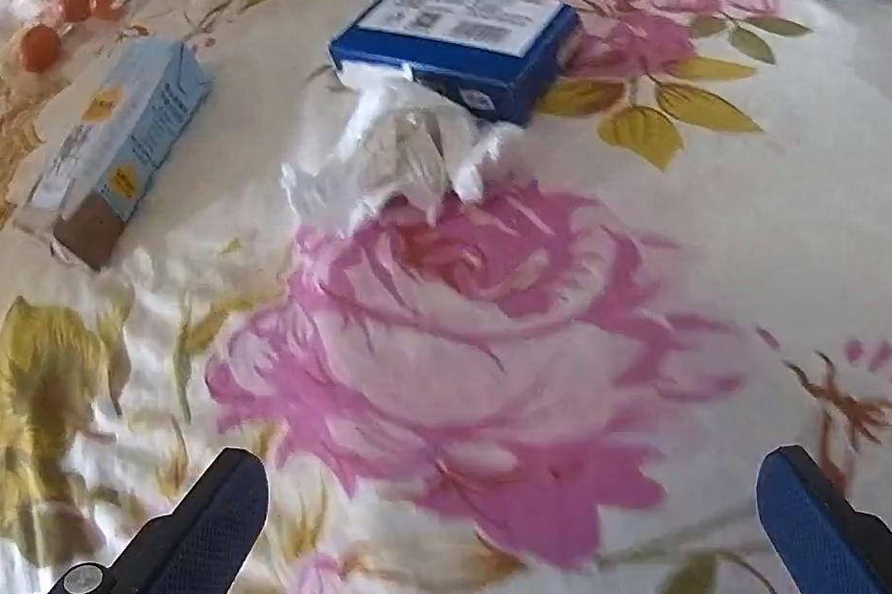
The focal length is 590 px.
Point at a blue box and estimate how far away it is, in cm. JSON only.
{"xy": [481, 45], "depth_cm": 21.3}
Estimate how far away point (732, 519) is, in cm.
14.4
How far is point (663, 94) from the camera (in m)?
0.220
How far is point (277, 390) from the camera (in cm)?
18.7
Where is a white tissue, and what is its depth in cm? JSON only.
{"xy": [406, 140], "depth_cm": 18.9}
